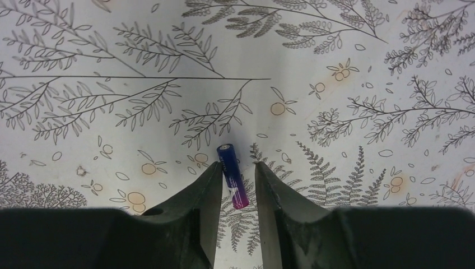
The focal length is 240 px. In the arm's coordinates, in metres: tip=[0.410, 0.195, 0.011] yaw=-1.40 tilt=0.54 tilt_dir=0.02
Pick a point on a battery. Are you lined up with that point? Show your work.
Battery: at (226, 154)
Spot straight below the gripper: (238, 165)
Error right in the image ~ -0.008 m
Error up in the image ~ 0.008 m
Image right, in the arm's axes = (cos(yaw), sin(yaw)) = (cos(-1.40), sin(-1.40)) = (0.170, -0.985)
Image up, in the arm's axes = (-sin(yaw), cos(yaw)) = (0.985, 0.170)
Move = error right * image right + error up * image up = -0.008 * (0.170, -0.985) + 0.008 * (0.985, 0.170) = (0.007, 0.009) m
New position = tip + move = (0.410, 0.195) + (0.007, 0.009) = (0.417, 0.204) m
Length of the move = sqrt(0.007**2 + 0.009**2) = 0.011 m
Lined up (within 0.02 m)? 0.011 < 0.02, so yes
